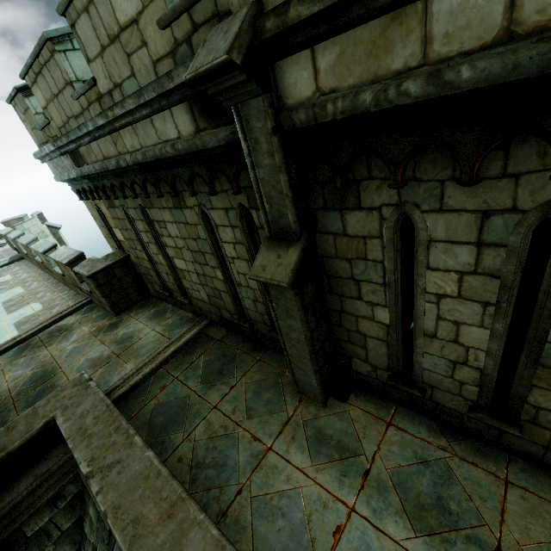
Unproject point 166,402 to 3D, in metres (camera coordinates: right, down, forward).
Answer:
(-2.06, 2.40, 5.21)

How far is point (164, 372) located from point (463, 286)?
5667mm

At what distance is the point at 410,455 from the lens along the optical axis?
3.55 metres

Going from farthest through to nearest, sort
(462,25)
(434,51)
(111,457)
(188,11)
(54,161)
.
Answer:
(54,161)
(111,457)
(188,11)
(434,51)
(462,25)

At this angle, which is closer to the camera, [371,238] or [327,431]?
[371,238]

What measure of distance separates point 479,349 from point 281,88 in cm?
322

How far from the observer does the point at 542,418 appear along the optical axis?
2.81 metres

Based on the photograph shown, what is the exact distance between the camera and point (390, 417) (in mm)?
3998

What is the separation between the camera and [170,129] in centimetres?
366

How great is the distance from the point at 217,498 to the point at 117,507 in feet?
3.89

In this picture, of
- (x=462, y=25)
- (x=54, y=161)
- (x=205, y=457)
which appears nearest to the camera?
(x=462, y=25)

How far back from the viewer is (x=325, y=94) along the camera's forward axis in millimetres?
2242

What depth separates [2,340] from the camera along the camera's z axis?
30.6 feet

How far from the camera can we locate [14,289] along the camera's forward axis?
13.6 meters

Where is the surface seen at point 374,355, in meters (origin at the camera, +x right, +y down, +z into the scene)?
(1.39, 1.14, 3.90)

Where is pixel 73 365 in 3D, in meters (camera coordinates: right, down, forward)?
(-4.96, 2.21, 6.77)

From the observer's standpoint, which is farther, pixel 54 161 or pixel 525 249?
pixel 54 161

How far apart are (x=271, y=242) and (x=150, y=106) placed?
7.75 feet

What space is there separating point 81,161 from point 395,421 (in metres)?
7.88

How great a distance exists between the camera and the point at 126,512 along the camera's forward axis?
3154 millimetres

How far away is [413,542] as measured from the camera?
9.44 ft

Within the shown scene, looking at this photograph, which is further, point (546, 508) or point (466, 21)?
point (546, 508)

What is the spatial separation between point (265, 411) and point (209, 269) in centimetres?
282
